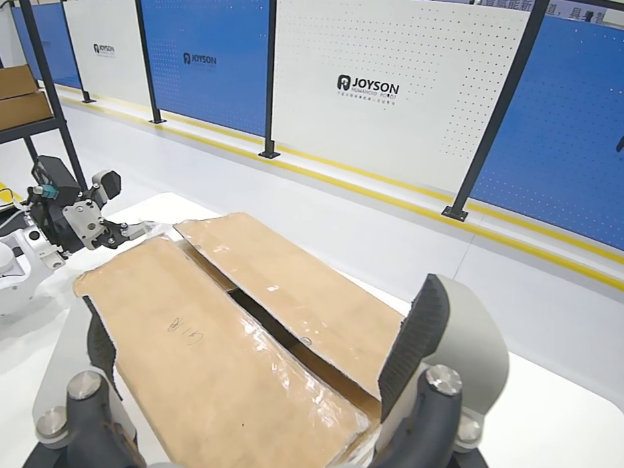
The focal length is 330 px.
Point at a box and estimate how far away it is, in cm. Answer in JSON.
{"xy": [252, 354], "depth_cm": 27.1}
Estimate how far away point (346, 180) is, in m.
2.305
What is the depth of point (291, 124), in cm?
246.8
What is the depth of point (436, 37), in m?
1.699
